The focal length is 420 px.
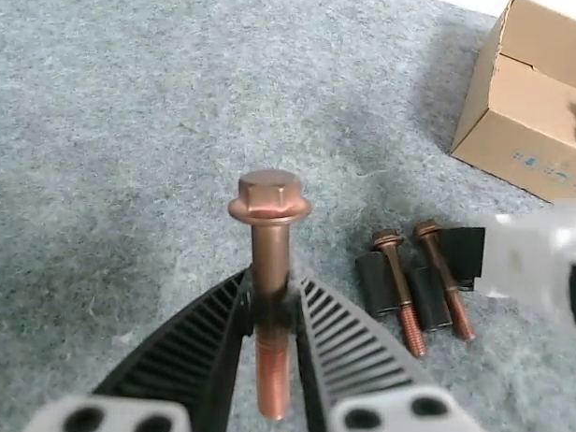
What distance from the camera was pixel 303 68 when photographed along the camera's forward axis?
328mm

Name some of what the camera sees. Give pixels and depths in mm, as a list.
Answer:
- copper bolt (269, 199): 98 mm

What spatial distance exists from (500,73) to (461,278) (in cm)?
21.7

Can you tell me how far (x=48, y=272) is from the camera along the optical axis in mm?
218

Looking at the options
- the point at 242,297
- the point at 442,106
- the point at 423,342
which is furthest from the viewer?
the point at 442,106

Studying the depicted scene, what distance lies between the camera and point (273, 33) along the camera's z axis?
343 millimetres

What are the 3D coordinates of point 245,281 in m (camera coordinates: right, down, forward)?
(-0.012, 0.019, 0.120)

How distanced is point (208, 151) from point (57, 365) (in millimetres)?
145

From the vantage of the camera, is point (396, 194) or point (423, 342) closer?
point (423, 342)

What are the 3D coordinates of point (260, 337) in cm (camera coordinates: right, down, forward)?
(-0.7, 3.3, 11.5)

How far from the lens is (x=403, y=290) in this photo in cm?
23.8

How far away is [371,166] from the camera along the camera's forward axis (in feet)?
0.954

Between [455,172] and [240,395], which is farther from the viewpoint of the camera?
[455,172]

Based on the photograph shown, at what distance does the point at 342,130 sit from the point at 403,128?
48 mm

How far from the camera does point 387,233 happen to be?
251 mm

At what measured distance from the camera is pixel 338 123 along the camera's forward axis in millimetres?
306

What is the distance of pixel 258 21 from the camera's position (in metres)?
0.348

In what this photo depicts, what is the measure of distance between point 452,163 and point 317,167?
10.2cm
